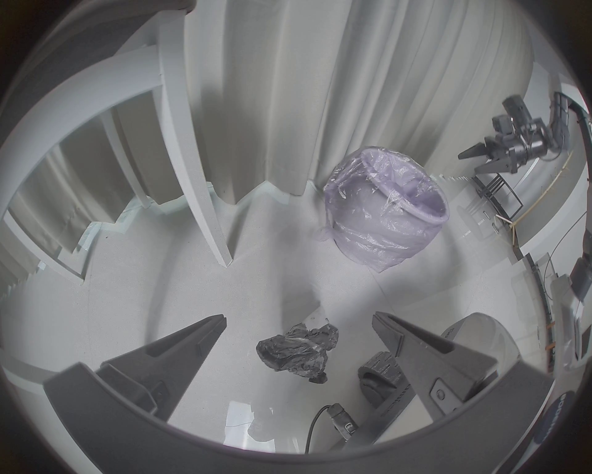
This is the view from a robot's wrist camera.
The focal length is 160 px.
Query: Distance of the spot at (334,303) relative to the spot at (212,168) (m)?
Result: around 0.458 metres
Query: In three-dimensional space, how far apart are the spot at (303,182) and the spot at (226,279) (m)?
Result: around 0.351 metres
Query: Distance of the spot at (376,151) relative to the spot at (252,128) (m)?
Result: around 0.311 metres
